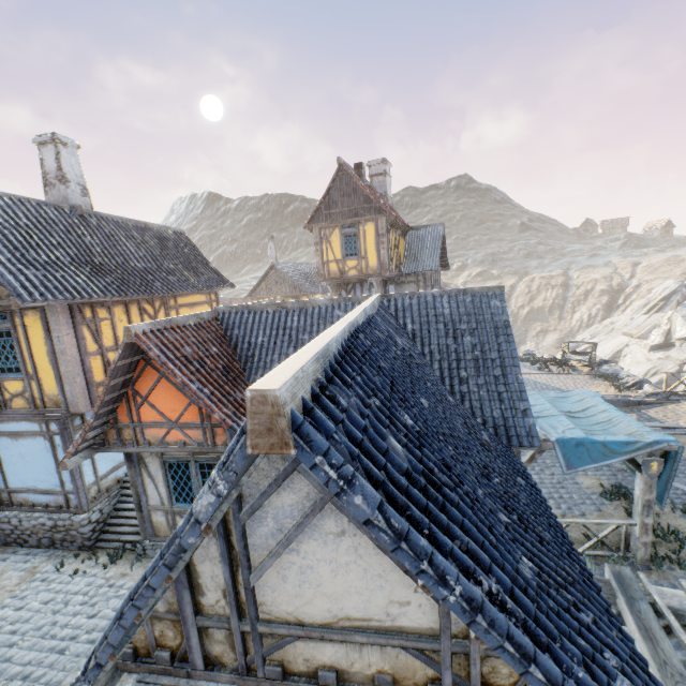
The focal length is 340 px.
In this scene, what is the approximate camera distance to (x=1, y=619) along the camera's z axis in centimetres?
782

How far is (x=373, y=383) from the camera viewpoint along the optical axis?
10.1ft

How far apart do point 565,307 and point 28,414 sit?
70.2 m

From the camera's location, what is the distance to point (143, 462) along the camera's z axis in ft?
29.1

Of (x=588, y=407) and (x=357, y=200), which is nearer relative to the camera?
(x=588, y=407)

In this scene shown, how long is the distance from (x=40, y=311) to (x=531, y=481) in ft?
38.4

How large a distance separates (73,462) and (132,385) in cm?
221

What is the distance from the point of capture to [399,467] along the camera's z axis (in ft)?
7.29

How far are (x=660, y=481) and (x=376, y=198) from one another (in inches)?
630

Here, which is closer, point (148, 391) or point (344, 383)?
point (344, 383)

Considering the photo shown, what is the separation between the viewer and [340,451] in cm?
182

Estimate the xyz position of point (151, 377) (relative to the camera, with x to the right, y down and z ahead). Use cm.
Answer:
(-432, 79, 774)

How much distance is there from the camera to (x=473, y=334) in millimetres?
8117

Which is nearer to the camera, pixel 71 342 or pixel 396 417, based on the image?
pixel 396 417

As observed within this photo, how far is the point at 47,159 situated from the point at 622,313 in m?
66.6

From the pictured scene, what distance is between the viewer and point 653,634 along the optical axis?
11.6ft

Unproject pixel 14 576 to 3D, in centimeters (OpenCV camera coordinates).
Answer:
(-866, 614, 904)

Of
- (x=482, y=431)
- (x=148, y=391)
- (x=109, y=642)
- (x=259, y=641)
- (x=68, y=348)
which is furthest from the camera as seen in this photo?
(x=68, y=348)

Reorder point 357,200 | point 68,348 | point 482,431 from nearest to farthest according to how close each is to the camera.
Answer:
point 482,431 < point 68,348 < point 357,200

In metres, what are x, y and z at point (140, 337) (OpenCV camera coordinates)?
(-3.99, -0.12, 6.77)

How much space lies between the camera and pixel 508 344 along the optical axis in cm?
784

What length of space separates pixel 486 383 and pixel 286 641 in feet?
19.9

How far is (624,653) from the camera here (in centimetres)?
278
